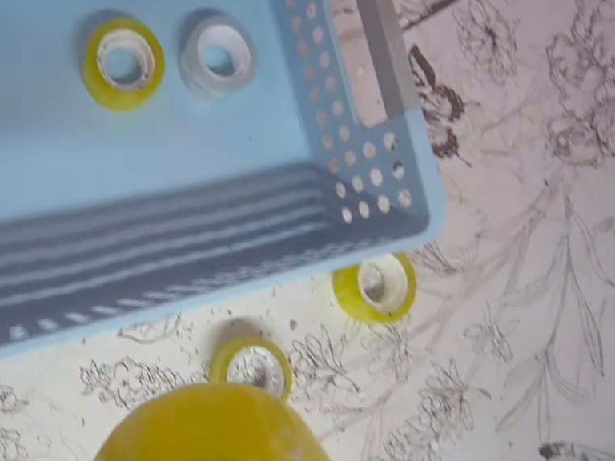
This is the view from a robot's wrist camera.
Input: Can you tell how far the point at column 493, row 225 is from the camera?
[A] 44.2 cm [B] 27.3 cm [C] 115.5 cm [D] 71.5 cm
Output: [A] 44.2 cm
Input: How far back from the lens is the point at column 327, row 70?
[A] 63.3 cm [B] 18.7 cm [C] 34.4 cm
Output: [C] 34.4 cm
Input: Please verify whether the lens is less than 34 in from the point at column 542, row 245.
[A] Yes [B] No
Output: [A] Yes
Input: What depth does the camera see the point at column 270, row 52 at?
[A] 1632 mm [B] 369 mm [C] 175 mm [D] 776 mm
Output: [B] 369 mm
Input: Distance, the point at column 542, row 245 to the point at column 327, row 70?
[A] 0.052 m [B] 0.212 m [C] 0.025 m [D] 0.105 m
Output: [B] 0.212 m
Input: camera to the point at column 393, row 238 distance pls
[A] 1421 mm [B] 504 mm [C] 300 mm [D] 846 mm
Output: [C] 300 mm
